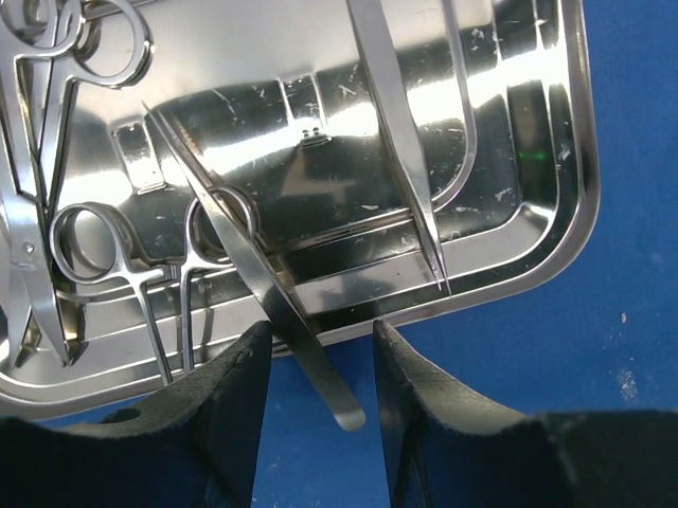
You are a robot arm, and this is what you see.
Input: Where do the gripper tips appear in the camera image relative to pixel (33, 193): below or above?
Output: Below
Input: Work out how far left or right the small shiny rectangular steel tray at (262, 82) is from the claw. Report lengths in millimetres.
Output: Left: 20 mm
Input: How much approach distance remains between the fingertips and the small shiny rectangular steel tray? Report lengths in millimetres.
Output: About 58 mm
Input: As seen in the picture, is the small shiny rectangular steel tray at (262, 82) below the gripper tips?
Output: No
